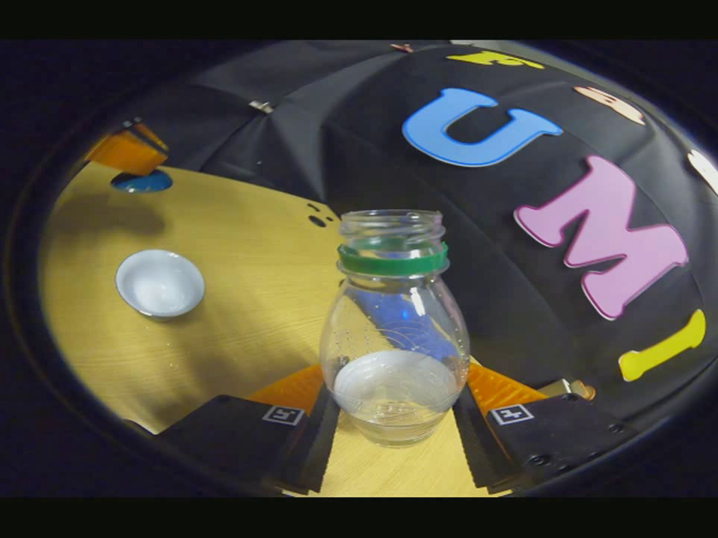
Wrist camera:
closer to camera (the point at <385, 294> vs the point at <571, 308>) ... The point at <385, 294>.
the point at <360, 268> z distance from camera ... 8.0 cm.
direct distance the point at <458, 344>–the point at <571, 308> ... 54.8 cm.
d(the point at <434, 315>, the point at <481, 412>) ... 4.9 cm.
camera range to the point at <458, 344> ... 8.6 cm.
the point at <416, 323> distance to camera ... 8.1 cm.
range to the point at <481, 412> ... 7.0 cm.
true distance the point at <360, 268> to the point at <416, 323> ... 2.9 cm.
